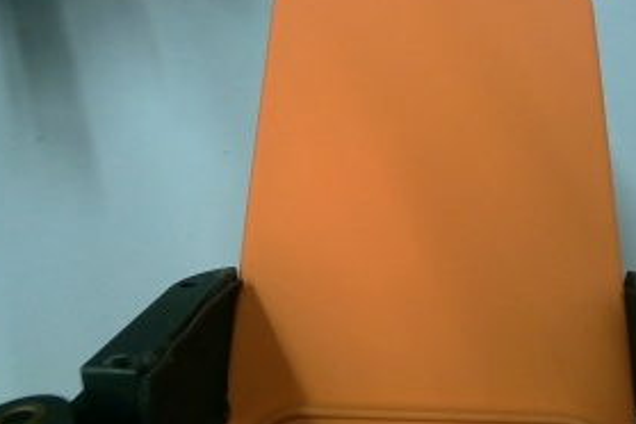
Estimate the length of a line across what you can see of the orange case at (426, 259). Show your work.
True size ≈ 6.5 cm
Opposite edges: (242, 259), (618, 259)
Size in pixels = 618 − 242 = 376 px
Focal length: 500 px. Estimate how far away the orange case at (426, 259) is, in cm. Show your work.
Depth = focal length × true size / size in pixels = 500 × 6.5 / 376 = 8.6 cm
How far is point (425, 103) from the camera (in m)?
0.095
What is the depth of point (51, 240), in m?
0.191
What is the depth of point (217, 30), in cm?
22.2
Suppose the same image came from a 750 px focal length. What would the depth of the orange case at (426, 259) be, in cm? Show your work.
Depth = focal length × true size / size in pixels = 750 × 6.5 / 376 = 13.0 cm
